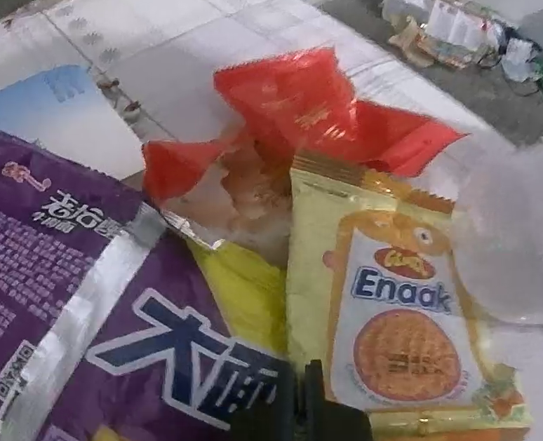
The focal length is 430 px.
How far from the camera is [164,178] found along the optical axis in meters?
0.14

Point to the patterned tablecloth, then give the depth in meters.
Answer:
(194,13), 0.274 meters

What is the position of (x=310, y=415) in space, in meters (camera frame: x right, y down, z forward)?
(0.009, 0.045, 0.093)

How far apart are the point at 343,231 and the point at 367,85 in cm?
12.5

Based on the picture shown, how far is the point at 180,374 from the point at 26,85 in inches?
5.62

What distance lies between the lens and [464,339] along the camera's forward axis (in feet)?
0.45

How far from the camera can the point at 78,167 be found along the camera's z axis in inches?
5.62

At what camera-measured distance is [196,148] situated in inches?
5.91

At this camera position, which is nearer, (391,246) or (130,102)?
(391,246)

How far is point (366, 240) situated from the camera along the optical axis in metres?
0.15

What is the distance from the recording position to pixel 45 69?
0.763 ft

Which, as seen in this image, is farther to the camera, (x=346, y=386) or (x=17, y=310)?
(x=346, y=386)

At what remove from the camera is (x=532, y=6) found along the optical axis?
3.993ft

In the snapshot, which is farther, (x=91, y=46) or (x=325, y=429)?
(x=91, y=46)

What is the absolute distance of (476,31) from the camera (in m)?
1.10

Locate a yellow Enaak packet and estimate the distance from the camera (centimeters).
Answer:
(405, 315), 14.0 centimeters

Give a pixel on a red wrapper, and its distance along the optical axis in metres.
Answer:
[299,104], 0.204 metres

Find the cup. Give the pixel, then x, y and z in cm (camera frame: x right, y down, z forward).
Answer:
(531, 245), at (8.6, 0.6, 12.5)

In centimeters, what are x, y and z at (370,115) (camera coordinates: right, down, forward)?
(4.6, -5.1, 19.8)

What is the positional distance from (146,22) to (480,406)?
0.947ft

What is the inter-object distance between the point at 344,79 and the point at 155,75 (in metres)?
0.11
